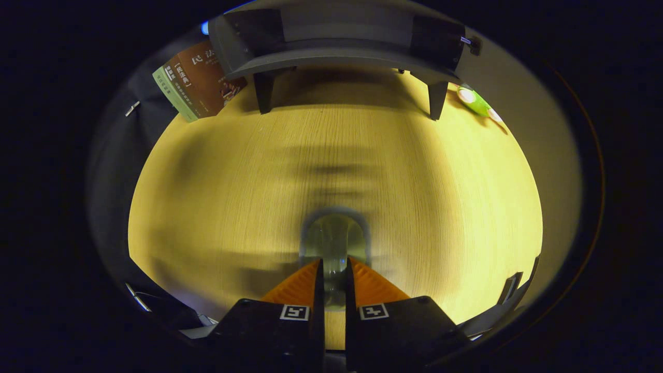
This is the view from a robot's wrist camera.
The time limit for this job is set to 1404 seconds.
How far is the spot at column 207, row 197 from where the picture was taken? 148mm
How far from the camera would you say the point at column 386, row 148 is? 163mm
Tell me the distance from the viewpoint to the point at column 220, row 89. 173mm
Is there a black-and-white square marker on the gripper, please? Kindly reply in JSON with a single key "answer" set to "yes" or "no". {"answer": "yes"}
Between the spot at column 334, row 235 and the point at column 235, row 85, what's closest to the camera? The spot at column 334, row 235
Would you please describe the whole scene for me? A fisheye view looks down on a light wood-grain surface, with a dark raised stand at the far side and items to its left and right. In the foreground, a black and orange two-fingered gripper reaches towards a clear, glass-like object. The edges of the picture are very dark.
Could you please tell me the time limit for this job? 1404 seconds
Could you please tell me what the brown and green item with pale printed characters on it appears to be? A book
